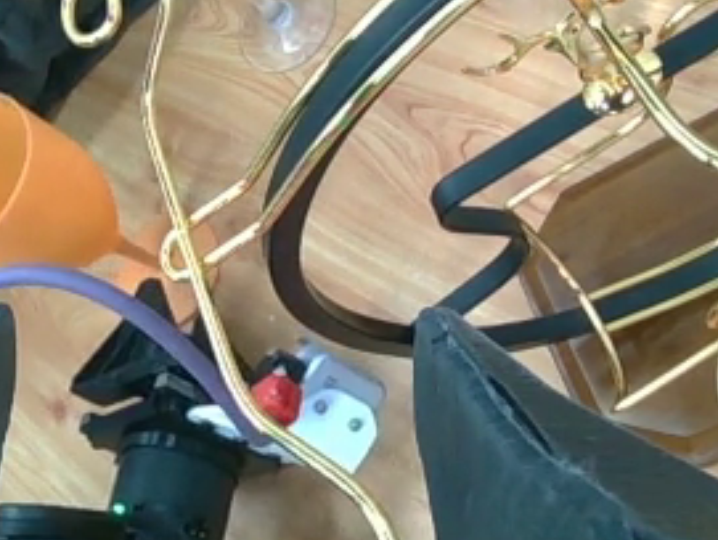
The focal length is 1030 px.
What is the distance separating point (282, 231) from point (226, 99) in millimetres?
359

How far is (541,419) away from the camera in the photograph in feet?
0.342

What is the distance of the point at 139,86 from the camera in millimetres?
672

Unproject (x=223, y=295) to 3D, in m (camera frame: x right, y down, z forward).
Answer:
(-0.079, 0.014, 0.598)

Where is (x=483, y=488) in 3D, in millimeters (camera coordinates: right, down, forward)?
(12, 22, 110)

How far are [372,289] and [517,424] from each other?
1.476 ft

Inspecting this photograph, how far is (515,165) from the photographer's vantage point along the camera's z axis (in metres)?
0.322

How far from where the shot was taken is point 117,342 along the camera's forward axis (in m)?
0.523

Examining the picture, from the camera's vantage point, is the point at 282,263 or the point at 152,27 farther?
the point at 152,27

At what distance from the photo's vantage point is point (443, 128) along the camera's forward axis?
555 mm

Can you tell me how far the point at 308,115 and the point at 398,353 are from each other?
0.558ft

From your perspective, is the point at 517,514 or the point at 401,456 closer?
the point at 517,514

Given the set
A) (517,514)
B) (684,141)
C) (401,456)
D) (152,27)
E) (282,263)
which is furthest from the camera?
(152,27)

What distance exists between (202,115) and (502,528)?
561 mm

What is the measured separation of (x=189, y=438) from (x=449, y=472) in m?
0.359

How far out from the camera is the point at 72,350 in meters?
0.642

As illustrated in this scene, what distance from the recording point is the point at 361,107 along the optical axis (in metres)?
0.247

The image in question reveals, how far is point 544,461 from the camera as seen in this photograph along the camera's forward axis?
0.305ft

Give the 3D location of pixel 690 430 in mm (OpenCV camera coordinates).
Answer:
(139, 67, 457)

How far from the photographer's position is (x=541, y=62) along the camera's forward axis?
0.537 meters

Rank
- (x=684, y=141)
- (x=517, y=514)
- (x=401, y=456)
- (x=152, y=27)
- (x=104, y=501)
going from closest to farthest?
1. (x=517, y=514)
2. (x=684, y=141)
3. (x=401, y=456)
4. (x=104, y=501)
5. (x=152, y=27)

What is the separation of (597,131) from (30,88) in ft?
1.183
